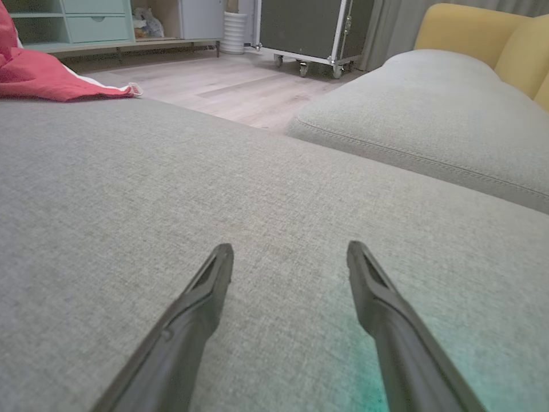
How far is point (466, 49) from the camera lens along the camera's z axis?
210.0 cm

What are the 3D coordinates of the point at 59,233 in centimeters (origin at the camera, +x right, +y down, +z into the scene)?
(-9.5, 1.2, 12.5)

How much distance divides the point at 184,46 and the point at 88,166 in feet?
10.86

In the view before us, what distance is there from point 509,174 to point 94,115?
0.48m

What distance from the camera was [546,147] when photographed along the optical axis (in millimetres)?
409

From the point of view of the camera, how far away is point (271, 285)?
11.1 cm

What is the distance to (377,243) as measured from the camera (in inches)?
5.52

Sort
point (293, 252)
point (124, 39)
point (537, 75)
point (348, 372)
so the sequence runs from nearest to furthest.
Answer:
point (348, 372), point (293, 252), point (537, 75), point (124, 39)

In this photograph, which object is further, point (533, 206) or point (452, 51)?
point (452, 51)

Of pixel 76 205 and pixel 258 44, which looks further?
pixel 258 44

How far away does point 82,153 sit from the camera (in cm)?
19.1

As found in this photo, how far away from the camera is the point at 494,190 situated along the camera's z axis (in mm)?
360

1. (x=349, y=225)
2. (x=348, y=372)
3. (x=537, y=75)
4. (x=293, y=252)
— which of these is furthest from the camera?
(x=537, y=75)

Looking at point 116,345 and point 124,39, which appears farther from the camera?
point 124,39

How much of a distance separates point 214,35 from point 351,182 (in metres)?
2.98

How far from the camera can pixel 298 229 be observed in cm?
14.3

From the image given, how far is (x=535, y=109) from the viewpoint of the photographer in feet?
2.20

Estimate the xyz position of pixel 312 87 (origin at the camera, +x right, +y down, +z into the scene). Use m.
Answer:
(0.293, -0.907, 2.223)

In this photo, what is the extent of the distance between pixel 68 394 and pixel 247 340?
5.2 centimetres

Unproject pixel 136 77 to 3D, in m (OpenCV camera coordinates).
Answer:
(-0.900, -0.839, 1.932)

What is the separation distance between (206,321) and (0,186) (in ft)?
0.50

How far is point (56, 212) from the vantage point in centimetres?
13.7

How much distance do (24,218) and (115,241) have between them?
4.8 centimetres
